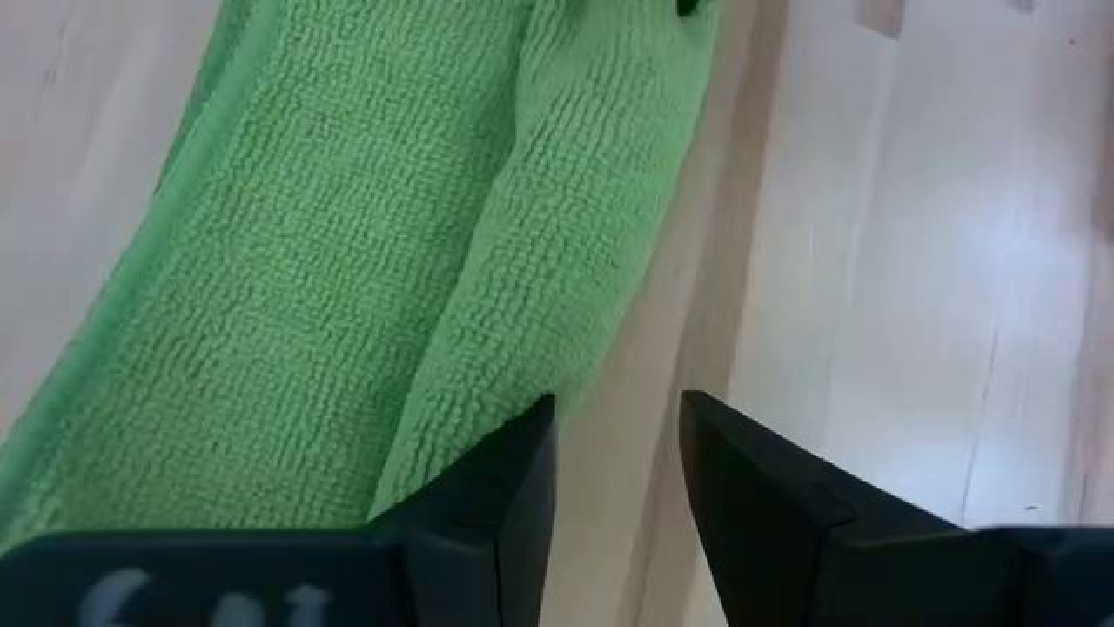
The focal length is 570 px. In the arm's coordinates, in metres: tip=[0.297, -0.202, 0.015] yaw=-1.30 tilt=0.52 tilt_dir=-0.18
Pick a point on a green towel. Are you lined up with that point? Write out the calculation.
Green towel: pixel (373, 281)
Where the gripper would land: (585, 413)
Gap right in the image: about -0.046 m
Gap up in the image: about 0.027 m
Image right, in the arm's axes = (cos(yaw), sin(yaw)) = (cos(-1.30), sin(-1.30)) = (0.267, -0.964)
Image up, in the arm's axes = (-sin(yaw), cos(yaw)) = (0.964, 0.267)
Move = gap right * image right + gap up * image up = -0.046 * (0.267, -0.964) + 0.027 * (0.964, 0.267) = (0.014, 0.052) m
Target = tip + move = (0.297, -0.202) + (0.014, 0.052) = (0.311, -0.150) m
Length of the move = sqrt(0.014^2 + 0.052^2) = 0.054 m
Lined up (within 0.02 m)? 0.054 >= 0.02, so no
